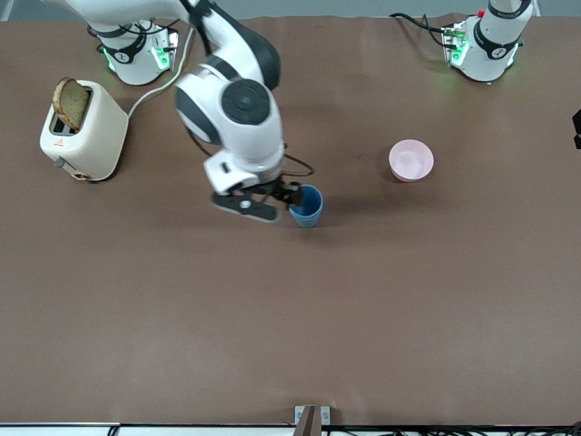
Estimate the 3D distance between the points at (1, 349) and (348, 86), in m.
1.155
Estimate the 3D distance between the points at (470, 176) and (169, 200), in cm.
83.6
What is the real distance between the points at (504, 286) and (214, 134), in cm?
82.8
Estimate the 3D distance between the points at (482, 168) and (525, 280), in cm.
31.9
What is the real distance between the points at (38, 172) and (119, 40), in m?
0.440
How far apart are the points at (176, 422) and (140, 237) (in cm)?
46.8
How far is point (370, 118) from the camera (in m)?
1.238
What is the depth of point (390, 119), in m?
1.236
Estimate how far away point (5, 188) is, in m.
1.186
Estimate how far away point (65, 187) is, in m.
1.185
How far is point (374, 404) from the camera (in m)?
0.969
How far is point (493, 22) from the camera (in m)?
1.110
